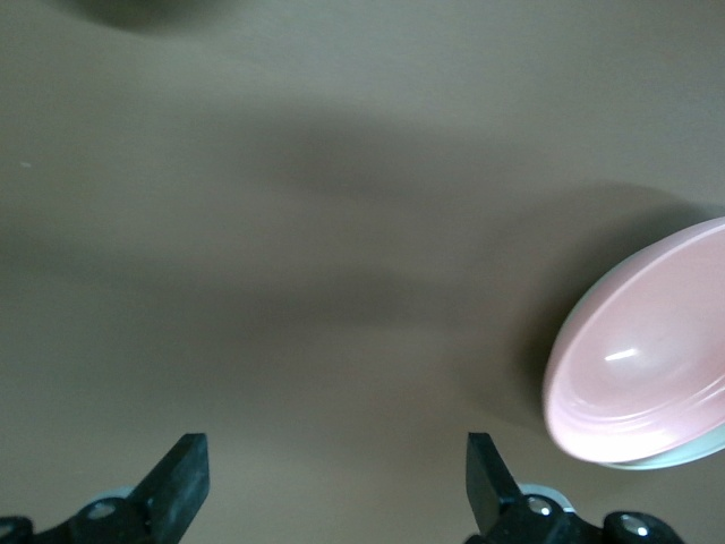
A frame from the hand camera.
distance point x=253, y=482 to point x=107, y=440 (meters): 0.11
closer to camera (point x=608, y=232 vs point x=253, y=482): point x=608, y=232
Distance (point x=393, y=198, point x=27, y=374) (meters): 0.26
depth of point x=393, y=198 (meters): 0.25
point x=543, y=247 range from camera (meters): 0.28
